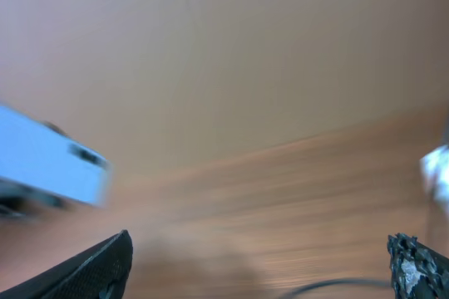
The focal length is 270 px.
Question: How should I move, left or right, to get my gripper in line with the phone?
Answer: Left

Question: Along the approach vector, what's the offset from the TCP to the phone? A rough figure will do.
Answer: 18 centimetres

